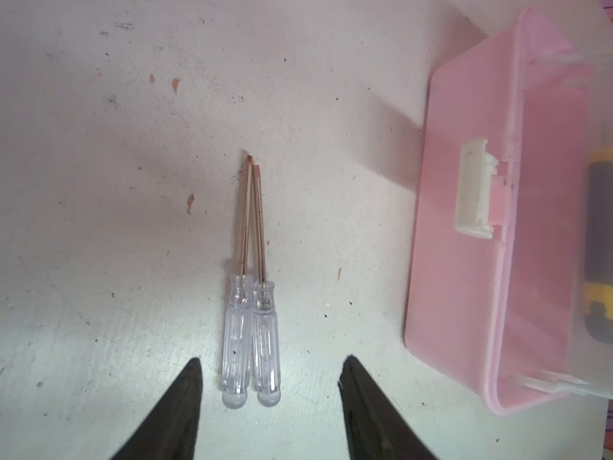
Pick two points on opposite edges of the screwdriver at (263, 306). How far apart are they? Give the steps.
True size: about 15.1 cm
Opposite edges: (255, 165), (269, 406)
Apparent size = sqrt((269 - 255)^2 + (406 - 165)^2) = 241 px
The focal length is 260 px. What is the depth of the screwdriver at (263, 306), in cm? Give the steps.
Distance from the camera = focal length * true size / apparent size = 260 * 15.1 / 241 = 16.3 cm
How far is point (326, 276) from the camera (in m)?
0.20
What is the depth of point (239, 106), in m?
0.17
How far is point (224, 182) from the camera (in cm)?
16.5
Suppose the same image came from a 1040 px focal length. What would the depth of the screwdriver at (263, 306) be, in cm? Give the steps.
Distance from the camera = focal length * true size / apparent size = 1040 * 15.1 / 241 = 65.2 cm
